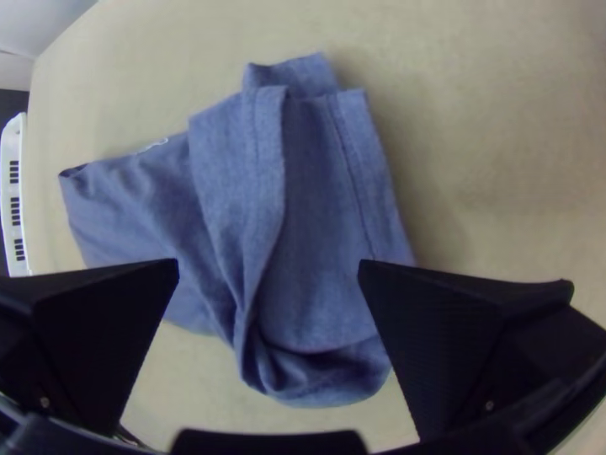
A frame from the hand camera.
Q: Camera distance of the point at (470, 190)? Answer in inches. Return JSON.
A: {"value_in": 5.8}
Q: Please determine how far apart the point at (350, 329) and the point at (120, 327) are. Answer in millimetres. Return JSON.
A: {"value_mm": 97}
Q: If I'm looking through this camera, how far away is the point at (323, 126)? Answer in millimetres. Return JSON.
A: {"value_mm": 118}
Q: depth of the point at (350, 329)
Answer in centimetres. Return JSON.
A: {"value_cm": 12.8}
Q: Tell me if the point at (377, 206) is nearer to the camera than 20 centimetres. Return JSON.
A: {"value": true}
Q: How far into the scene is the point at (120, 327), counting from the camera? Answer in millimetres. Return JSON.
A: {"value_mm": 65}
